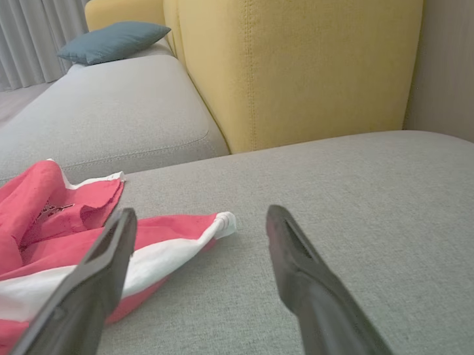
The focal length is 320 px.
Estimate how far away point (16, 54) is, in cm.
325.0
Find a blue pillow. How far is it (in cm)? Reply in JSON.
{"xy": [125, 38], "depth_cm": 156.0}
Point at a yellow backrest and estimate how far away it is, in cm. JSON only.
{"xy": [293, 7], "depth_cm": 45.3}
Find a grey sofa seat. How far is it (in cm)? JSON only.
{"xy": [465, 246], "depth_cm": 23.6}
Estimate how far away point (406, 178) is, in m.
0.33
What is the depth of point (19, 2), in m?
3.05
